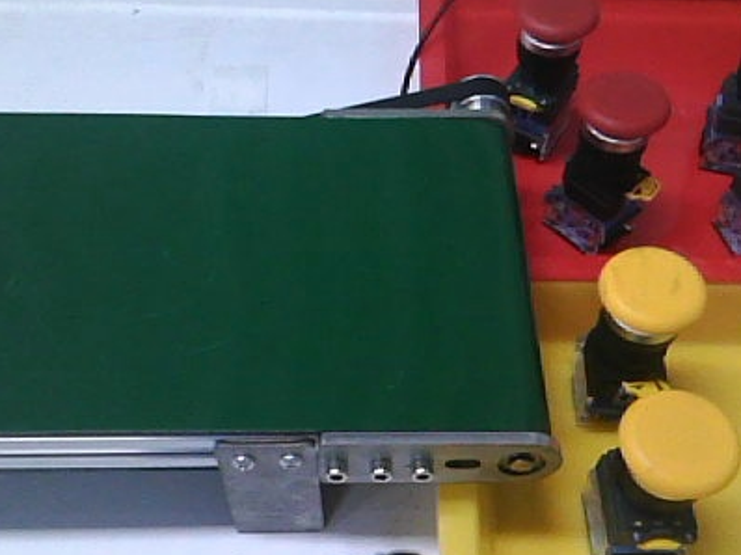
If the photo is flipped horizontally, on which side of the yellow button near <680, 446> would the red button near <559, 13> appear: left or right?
right
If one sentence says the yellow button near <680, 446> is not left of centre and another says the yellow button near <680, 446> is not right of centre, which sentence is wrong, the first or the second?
the second
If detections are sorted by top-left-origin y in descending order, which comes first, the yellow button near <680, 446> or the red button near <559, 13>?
the yellow button
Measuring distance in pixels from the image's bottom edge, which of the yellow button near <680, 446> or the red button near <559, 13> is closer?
the yellow button
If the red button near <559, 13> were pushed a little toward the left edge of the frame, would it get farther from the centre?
no
